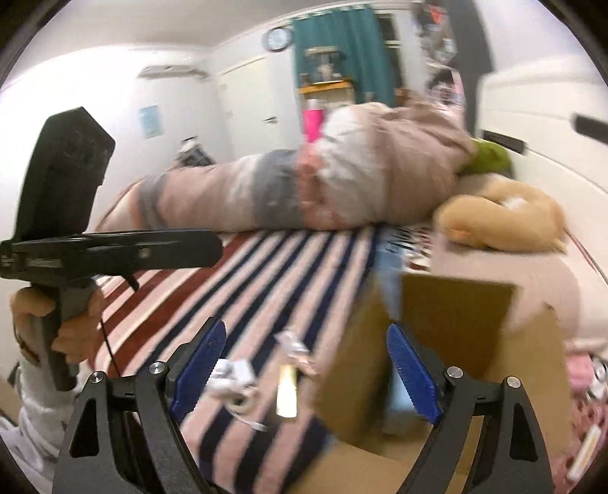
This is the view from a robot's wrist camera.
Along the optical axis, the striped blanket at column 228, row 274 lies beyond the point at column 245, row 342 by 7.9in.
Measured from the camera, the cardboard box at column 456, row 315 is 7.8in away.
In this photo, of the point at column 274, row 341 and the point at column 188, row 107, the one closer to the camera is the point at column 274, row 341.
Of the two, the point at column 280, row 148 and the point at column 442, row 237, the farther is the point at column 280, row 148.
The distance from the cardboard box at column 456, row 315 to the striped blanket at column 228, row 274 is 21.0in.
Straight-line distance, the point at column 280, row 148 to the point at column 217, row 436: 133.6in.
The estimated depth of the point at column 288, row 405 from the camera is 11.1in.
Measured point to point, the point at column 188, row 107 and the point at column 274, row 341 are 130.9in apart.
